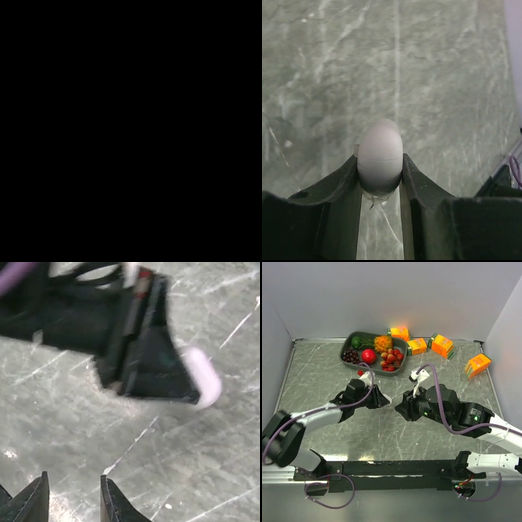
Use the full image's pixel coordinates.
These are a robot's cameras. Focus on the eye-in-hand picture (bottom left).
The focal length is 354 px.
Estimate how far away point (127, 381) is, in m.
0.292
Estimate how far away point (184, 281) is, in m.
0.491
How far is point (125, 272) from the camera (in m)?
0.257
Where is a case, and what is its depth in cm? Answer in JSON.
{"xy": [199, 377], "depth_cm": 32.6}
